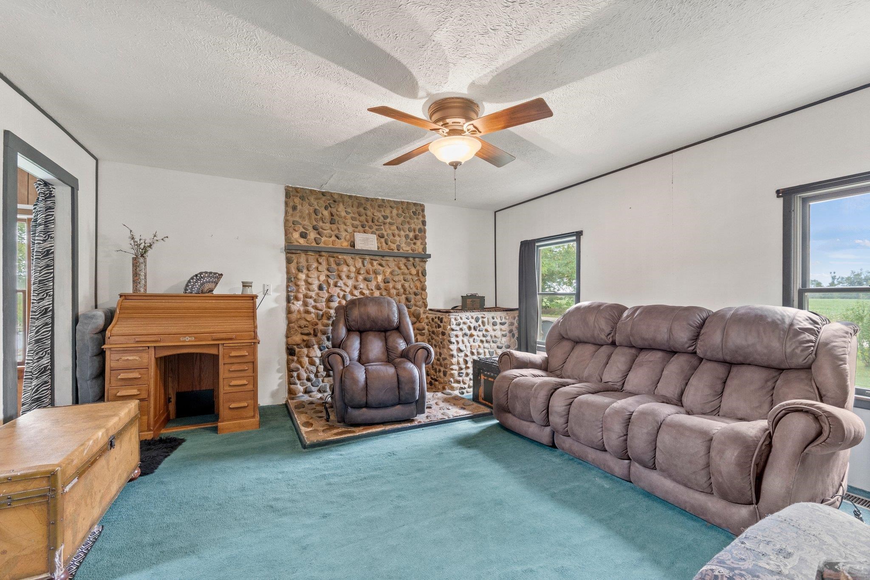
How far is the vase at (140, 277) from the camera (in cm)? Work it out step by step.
Edge pixels: (139, 256), (139, 293)
Real size: about 31.9 cm
Size in pixels = 293 - 256 = 37 px
Focal length: about 360 px
Distance = focal length * real size / size in pixels = 360 * 31.9 / 37 = 310.4 cm
